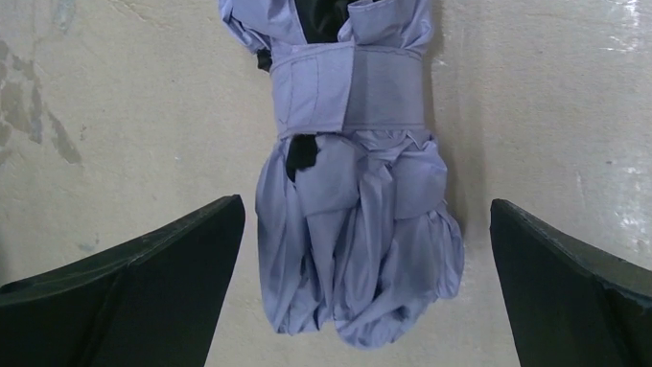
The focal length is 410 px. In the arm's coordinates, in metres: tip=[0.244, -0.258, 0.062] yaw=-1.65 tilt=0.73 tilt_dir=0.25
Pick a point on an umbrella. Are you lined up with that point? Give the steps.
Umbrella: pixel (325, 3)
Spot straight below the gripper: (365, 207)
Offset right in the image ~ -0.013 m
Offset up in the image ~ 0.070 m
Image right, in the arm's axes = (cos(yaw), sin(yaw)) = (cos(-1.65), sin(-1.65)) = (-0.079, -0.997)
Image up, in the arm's axes = (-sin(yaw), cos(yaw)) = (0.997, -0.079)
Move = offset right * image right + offset up * image up = -0.013 * (-0.079, -0.997) + 0.070 * (0.997, -0.079) = (0.071, 0.007) m
Target = tip + move = (0.244, -0.258) + (0.071, 0.007) = (0.315, -0.251) m
Distance to move = sqrt(0.071**2 + 0.007**2) = 0.071 m
Lined up (within 0.02 m)? 0.071 >= 0.02, so no
